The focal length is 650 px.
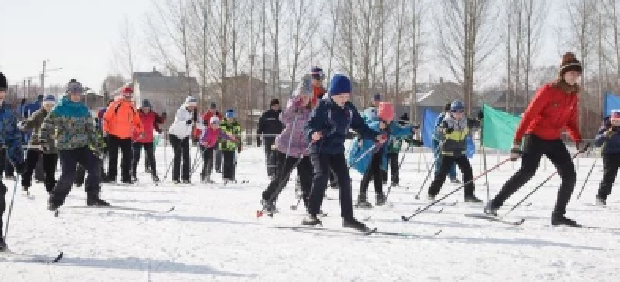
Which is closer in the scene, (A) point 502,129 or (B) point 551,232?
(B) point 551,232

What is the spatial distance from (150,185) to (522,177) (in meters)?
8.84

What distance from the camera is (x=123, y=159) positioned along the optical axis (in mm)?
13646

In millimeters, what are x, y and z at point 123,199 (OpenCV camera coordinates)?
(-2973, 929, 10662)

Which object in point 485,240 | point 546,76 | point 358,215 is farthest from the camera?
point 546,76

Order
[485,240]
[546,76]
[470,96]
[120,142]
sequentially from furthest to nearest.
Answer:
1. [546,76]
2. [470,96]
3. [120,142]
4. [485,240]

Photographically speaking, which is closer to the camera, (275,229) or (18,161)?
(18,161)

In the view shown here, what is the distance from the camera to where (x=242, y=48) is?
37506 mm

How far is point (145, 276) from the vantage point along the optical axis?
15.9ft

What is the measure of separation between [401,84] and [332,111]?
31.3 m

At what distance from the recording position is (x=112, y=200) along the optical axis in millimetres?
10328

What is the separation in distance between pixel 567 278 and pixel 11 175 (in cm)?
1291

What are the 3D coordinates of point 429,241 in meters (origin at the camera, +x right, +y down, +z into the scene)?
(1.16, 0.97, 6.29)

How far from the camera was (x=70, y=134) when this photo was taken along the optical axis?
8.78 meters

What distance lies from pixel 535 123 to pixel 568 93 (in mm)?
520

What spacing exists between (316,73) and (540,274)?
15.7ft

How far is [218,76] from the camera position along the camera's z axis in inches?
1467

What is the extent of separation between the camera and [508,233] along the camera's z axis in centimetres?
681

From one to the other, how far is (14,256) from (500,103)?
235ft

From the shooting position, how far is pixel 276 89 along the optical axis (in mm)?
40919

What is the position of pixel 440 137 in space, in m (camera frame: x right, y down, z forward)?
(2.18, -0.05, 10.79)

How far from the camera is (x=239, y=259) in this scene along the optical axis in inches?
216
